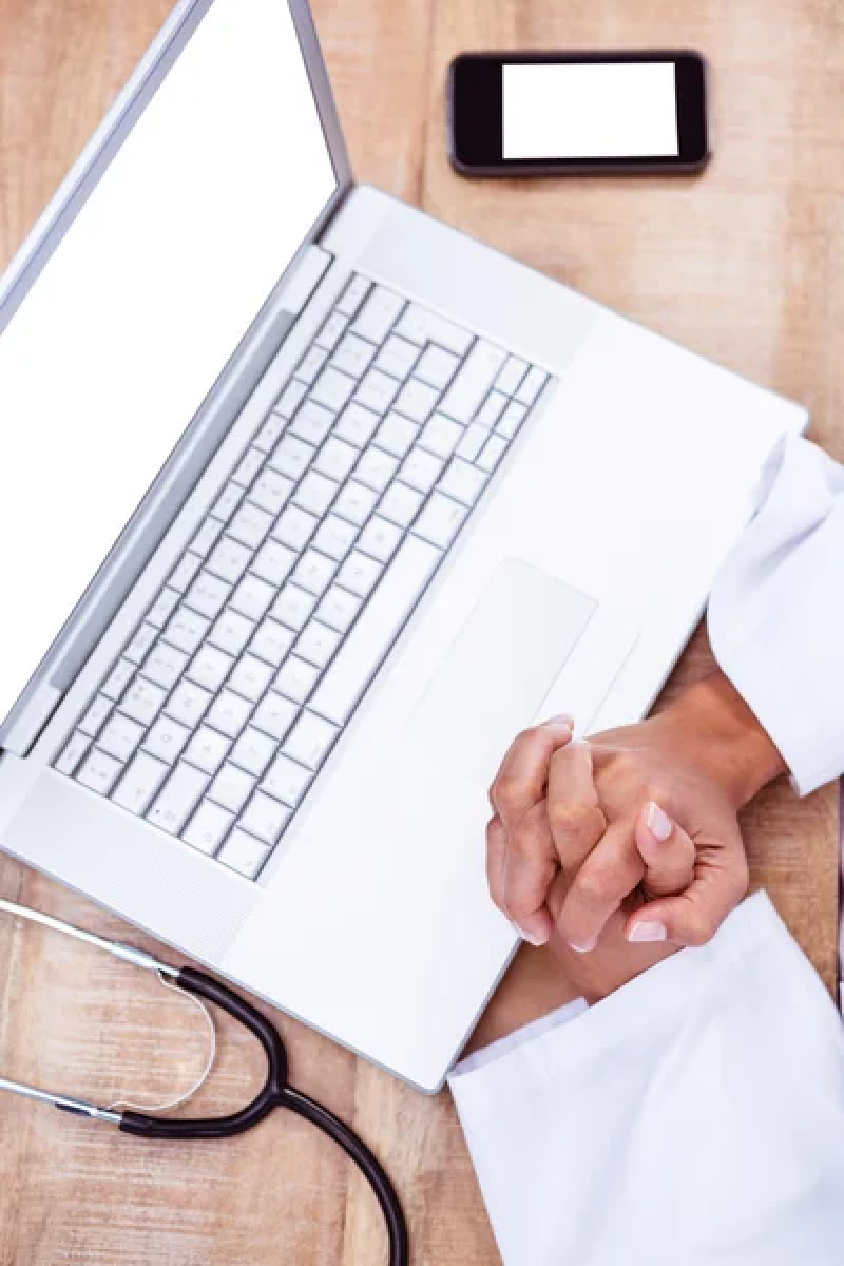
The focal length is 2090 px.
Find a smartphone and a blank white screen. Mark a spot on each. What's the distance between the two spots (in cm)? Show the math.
Smartphone: at (579, 112), depth ≈ 98.6 cm
Blank white screen: at (591, 110), depth ≈ 98.5 cm
Difference in the image plane ≈ 0.6 cm
Depth difference = 98.6 - 98.5 = 0.1 cm
Total distance = sqrt(difference in the image plane^2 + depth difference^2) = sqrt(0.6^2 + 0.1^2) = 0.6 cm
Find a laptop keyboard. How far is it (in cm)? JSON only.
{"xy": [300, 577], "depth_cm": 92.3}
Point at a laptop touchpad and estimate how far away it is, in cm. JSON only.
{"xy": [499, 669], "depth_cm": 91.6}
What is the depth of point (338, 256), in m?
0.961
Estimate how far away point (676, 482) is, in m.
0.935
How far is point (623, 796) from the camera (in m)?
0.879
